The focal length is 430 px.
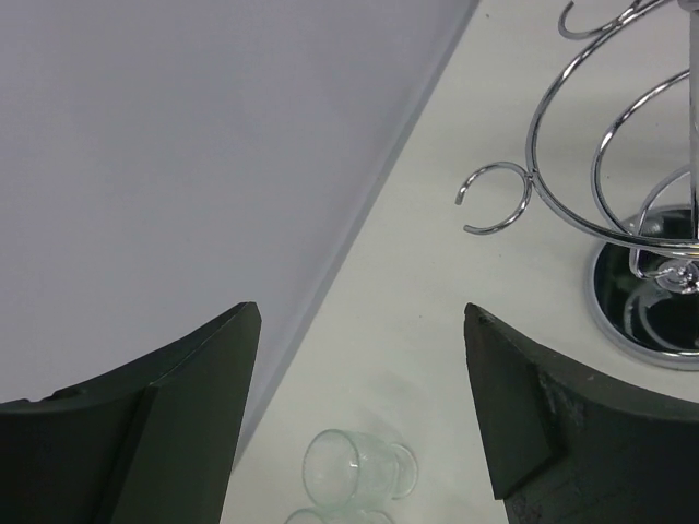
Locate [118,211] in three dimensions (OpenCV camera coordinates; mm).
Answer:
(-249, -54, 446)

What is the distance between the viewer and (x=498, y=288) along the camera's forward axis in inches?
18.44

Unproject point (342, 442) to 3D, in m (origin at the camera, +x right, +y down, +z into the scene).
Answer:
(-0.012, 0.164, 0.387)

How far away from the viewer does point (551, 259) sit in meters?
0.45

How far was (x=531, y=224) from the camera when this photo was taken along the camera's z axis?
47.3 cm

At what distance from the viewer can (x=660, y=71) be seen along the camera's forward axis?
450mm

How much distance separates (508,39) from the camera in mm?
595

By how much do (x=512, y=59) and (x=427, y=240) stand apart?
27.8cm

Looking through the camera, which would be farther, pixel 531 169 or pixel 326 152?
pixel 326 152

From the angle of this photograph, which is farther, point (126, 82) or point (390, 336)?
point (390, 336)

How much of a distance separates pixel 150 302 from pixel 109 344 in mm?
62

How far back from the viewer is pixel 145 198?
46.0cm

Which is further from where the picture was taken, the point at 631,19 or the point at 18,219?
the point at 18,219

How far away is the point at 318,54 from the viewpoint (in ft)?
1.79

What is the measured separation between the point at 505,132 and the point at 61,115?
48.8 centimetres

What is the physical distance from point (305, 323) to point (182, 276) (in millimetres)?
199

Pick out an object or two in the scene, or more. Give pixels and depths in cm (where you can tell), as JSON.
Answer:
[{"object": "small glass", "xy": [355, 467]}, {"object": "tabletop", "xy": [437, 328], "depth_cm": 49.6}]

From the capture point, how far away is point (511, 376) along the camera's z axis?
0.330 ft
